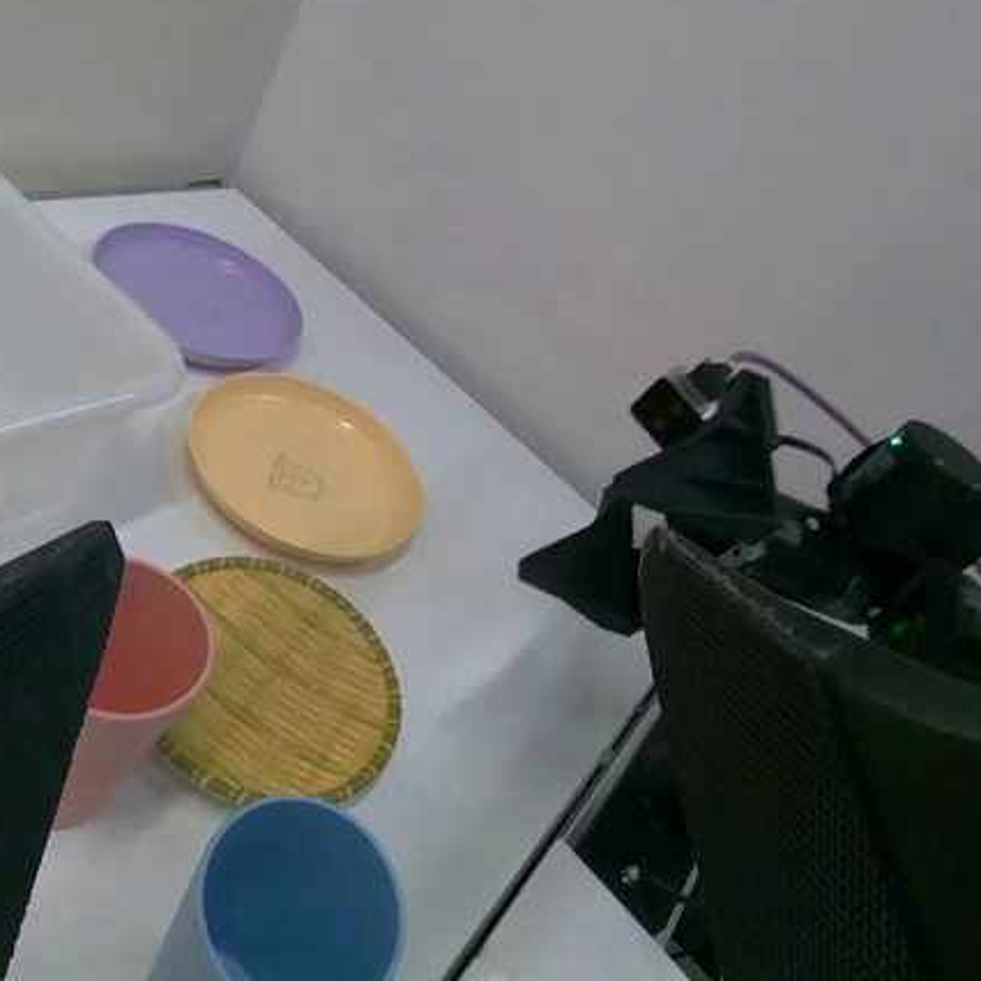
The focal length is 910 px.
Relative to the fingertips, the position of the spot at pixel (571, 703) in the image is lower.
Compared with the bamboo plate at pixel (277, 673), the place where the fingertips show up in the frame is higher.
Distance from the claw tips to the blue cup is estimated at 32.3 centimeters.
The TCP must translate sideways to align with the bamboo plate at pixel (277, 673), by 7.9 centimeters to the left.
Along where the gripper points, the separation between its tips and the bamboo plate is 16.4 centimeters.
